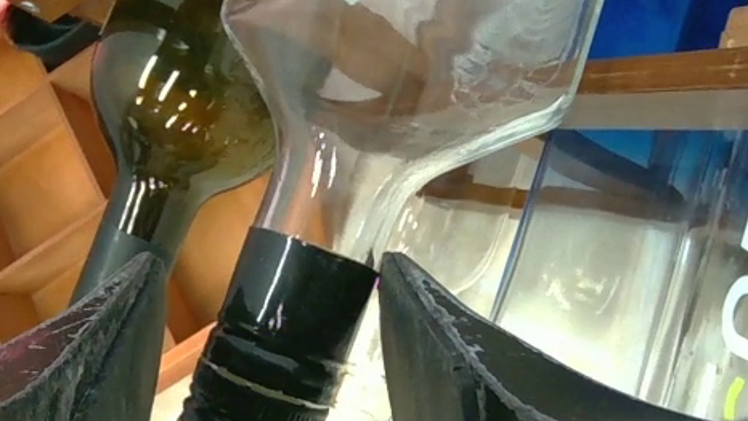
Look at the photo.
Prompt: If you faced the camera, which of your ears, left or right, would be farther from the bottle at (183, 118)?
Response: left

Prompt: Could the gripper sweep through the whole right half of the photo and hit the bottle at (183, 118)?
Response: no

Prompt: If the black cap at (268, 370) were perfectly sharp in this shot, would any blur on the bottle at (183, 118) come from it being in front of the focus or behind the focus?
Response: behind the focus

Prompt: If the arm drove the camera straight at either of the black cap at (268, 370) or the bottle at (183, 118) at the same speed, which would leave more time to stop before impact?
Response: the bottle

